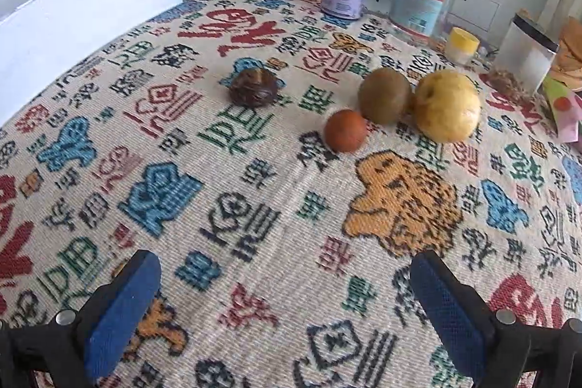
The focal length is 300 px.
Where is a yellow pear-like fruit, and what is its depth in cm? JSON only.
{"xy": [447, 107], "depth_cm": 20.7}
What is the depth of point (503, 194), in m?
0.215
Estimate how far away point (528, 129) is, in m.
0.295
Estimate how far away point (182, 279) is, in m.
0.149
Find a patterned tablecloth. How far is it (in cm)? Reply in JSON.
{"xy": [230, 202], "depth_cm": 18.6}
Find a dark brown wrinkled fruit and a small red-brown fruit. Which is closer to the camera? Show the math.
Dark brown wrinkled fruit: at (252, 90), depth ≈ 23.1 cm
Small red-brown fruit: at (346, 131), depth ≈ 20.6 cm
Comparison: 20.6 < 23.1
Closer to the camera: small red-brown fruit
